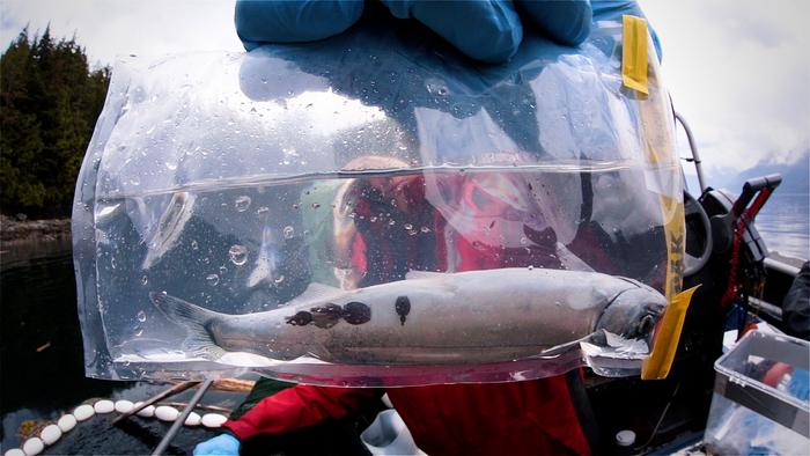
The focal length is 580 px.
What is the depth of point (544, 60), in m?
0.16
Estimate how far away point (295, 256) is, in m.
0.15
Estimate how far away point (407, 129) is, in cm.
15.5
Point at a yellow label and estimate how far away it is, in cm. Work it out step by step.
Location: (667, 337)
Edges: (650, 379), (692, 287)
Size in pixels = √((692 - 650)² + (379 - 287)²) = 101 px
Actual size ≈ 2.8 cm
Distance from the camera = focal length × actual size / size in pixels = 580 × 2.8 / 101 = 16.1 cm
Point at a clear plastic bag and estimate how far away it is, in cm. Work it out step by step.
Location: (378, 212)
Edges: (73, 226), (679, 203)
Size in pixels = √((679 - 73)² + (226 - 203)²) = 606 px
Actual size ≈ 15.9 cm
Distance from the camera = focal length × actual size / size in pixels = 580 × 15.9 / 606 = 15.2 cm
